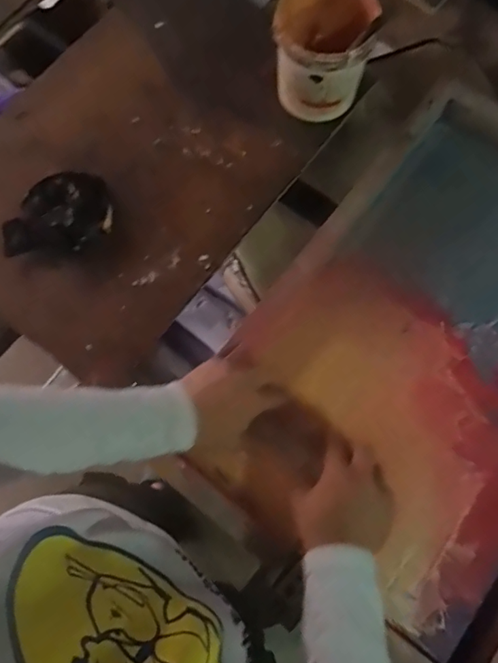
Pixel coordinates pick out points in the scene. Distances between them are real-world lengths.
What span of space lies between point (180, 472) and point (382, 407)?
0.833 ft

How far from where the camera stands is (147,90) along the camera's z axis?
74.7 cm

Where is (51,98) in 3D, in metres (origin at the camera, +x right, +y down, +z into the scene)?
(-0.287, -0.338, 0.746)

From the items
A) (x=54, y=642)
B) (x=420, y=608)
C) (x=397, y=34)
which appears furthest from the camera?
(x=397, y=34)

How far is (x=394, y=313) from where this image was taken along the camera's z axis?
0.66 m

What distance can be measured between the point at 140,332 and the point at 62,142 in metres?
0.32

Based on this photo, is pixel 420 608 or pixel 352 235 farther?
pixel 352 235

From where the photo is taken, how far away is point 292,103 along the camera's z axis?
732 mm

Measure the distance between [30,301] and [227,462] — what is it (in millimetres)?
340

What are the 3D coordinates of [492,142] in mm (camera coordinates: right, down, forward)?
(331, -257, 694)

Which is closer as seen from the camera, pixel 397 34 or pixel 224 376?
pixel 224 376

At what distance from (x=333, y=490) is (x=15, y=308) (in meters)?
0.48

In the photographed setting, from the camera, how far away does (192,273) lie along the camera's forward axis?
672 millimetres

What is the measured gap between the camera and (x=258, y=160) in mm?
722

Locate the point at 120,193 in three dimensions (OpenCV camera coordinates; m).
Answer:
(-0.178, -0.190, 0.707)

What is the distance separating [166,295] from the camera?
665 mm

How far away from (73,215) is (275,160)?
287mm

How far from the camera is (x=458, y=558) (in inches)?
22.17

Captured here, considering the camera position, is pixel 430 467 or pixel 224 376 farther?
pixel 430 467

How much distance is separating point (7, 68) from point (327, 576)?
6.080 ft

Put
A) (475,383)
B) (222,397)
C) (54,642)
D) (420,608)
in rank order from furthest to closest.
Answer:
(475,383), (420,608), (222,397), (54,642)

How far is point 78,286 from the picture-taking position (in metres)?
0.67

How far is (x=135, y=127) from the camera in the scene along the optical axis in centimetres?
74.4
